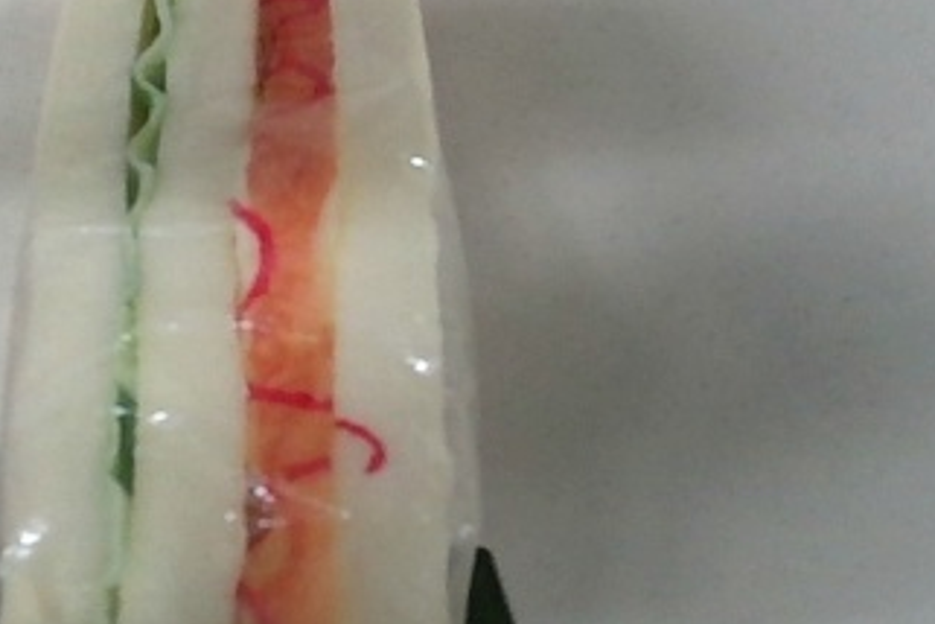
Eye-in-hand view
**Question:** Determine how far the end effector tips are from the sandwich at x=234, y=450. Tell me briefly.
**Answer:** The distance from the fingertips to the sandwich at x=234, y=450 is 50mm.

